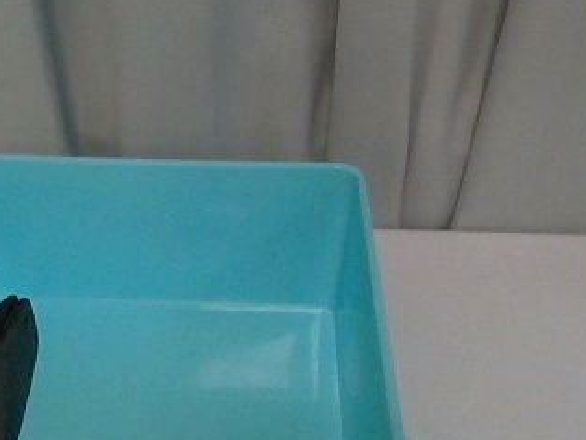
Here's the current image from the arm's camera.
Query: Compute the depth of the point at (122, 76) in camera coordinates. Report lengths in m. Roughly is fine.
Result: 0.44 m.
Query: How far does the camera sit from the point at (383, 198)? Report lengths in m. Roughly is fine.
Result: 0.51 m.
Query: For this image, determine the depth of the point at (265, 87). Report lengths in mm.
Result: 454 mm.
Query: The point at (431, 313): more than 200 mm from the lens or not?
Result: Yes.
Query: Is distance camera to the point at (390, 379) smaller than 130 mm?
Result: No.
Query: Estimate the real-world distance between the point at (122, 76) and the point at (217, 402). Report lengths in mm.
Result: 198 mm.
